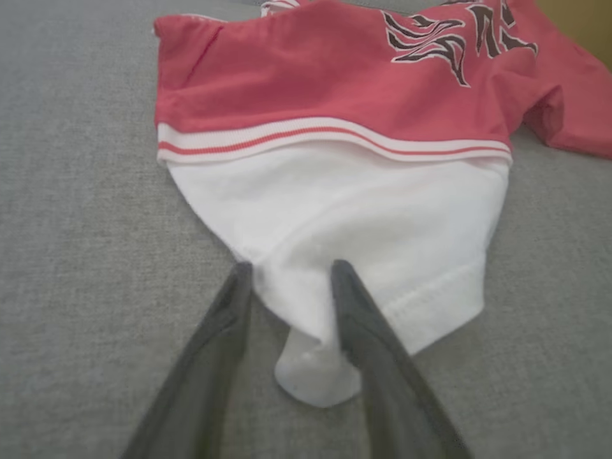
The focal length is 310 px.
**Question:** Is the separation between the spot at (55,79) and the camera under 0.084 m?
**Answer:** No

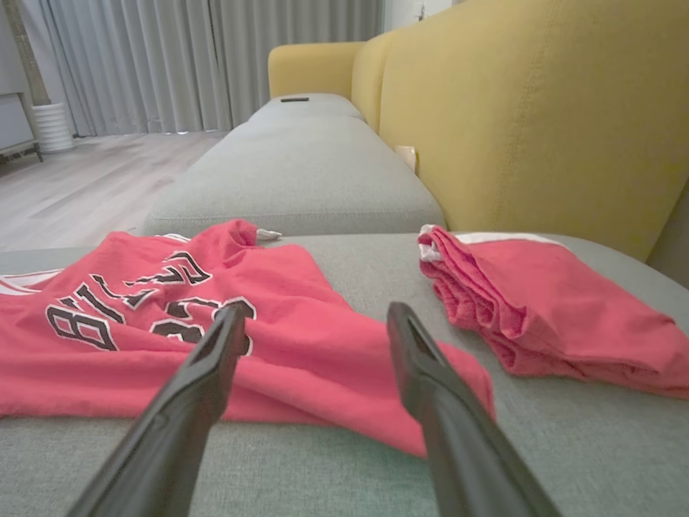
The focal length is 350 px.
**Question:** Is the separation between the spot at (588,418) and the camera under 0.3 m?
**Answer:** Yes

